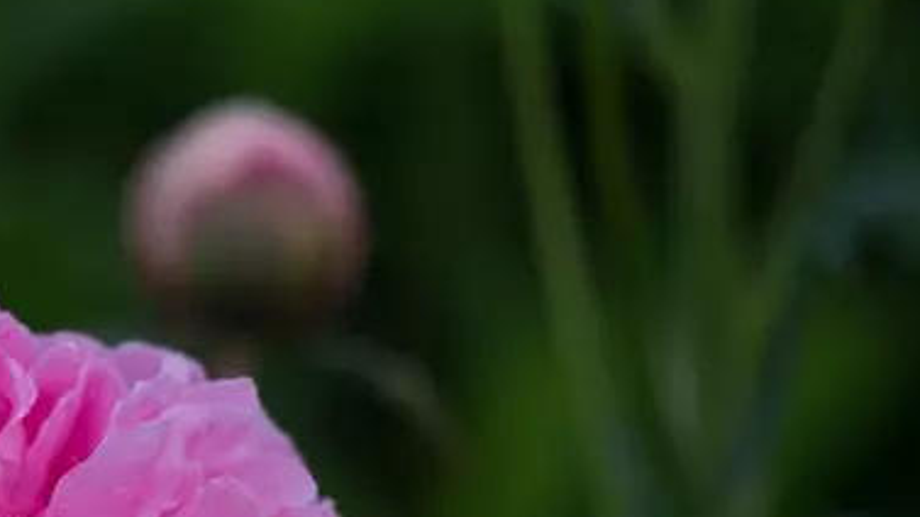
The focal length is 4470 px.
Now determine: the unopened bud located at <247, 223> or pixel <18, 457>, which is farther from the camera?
Farther: the unopened bud located at <247, 223>
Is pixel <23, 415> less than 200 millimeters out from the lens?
Nope.
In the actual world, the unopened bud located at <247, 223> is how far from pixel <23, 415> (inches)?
Looks like 8.1 inches.
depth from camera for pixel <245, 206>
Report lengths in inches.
Looks like 25.2 inches.
